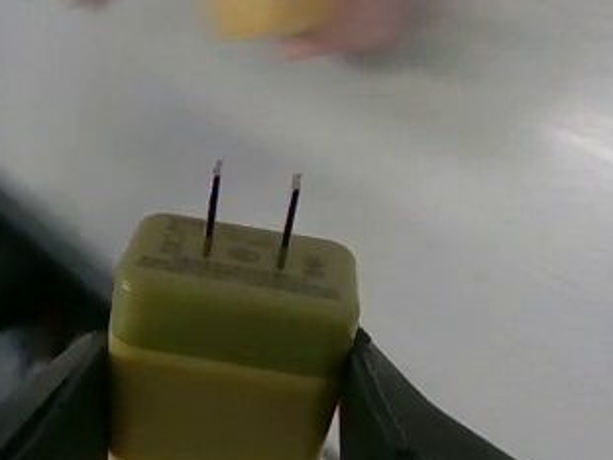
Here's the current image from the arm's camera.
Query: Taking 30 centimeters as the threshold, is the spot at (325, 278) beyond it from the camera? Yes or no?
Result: No
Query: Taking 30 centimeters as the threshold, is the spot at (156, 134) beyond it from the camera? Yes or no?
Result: Yes
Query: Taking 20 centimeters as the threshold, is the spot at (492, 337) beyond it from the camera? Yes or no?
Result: Yes
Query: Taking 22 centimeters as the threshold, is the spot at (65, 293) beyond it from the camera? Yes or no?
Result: Yes
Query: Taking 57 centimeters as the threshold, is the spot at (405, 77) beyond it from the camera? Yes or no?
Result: No
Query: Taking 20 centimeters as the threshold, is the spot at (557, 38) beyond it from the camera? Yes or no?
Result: Yes
